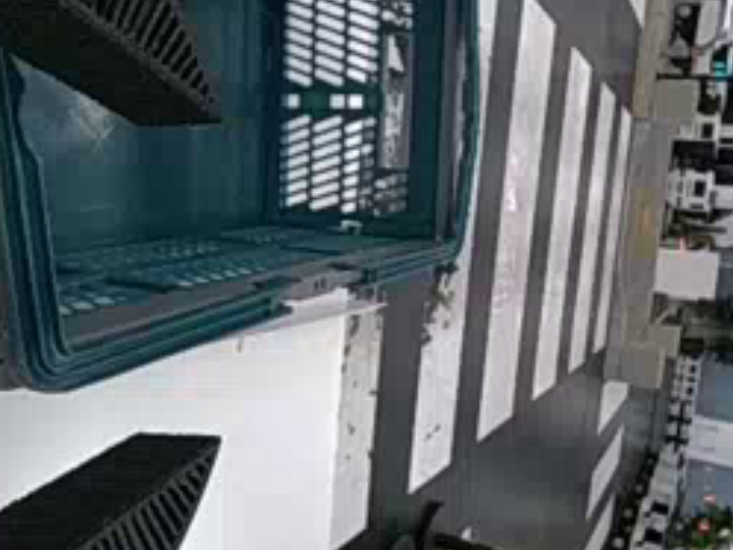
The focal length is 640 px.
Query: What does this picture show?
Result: A dark teal plastic container with slotted sides sits on a white surface between two black ribbed gripper fingers, with a striped floor and blurry equipment in the background.
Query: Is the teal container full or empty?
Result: It looks empty in the part that can be seen.
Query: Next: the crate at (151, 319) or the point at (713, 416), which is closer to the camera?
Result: The crate at (151, 319)
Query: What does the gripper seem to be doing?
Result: Gripping or reaching for the container's side
